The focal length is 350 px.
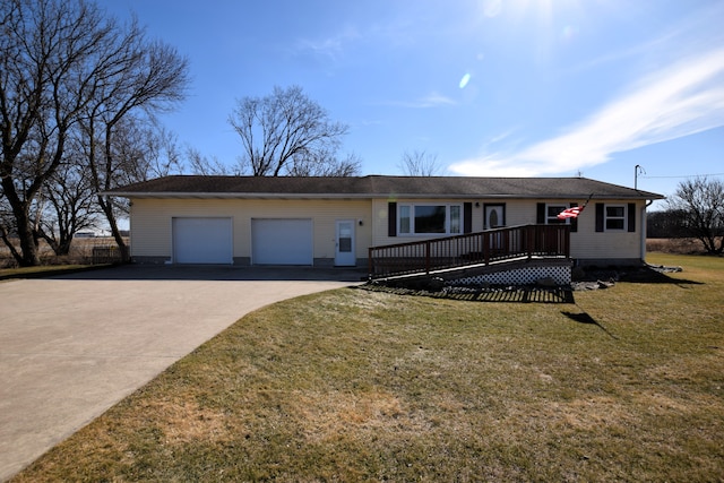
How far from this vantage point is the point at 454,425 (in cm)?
290

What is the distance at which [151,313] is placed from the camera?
20.1 ft

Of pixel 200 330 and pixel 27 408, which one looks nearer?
pixel 27 408

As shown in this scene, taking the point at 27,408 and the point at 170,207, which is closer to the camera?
the point at 27,408

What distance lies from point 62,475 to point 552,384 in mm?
4270

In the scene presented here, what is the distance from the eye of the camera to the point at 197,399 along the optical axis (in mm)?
3160

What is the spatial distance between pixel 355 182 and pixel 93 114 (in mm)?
13907

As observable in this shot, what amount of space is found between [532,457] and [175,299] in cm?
719

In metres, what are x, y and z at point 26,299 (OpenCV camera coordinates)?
(-7.23, 1.24, 7.45)

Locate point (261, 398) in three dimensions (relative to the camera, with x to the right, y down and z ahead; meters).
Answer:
(-0.94, 1.48, 3.24)

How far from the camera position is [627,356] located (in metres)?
4.62

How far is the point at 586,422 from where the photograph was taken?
3.00 metres

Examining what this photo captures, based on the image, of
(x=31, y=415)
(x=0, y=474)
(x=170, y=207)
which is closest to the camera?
(x=0, y=474)

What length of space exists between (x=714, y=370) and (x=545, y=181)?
13.1 meters

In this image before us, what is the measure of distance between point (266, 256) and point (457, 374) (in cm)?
1153

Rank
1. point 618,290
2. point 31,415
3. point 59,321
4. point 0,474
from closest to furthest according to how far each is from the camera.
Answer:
point 0,474, point 31,415, point 59,321, point 618,290

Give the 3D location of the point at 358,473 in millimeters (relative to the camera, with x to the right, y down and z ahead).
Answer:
(-27, 1558, 2322)

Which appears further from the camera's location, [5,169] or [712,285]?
[5,169]

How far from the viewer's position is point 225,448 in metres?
2.52

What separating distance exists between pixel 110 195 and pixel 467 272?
13353mm

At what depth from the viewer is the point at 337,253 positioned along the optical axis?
1402 centimetres

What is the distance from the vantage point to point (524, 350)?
4832 mm

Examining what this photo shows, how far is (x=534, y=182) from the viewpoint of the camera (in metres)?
15.4
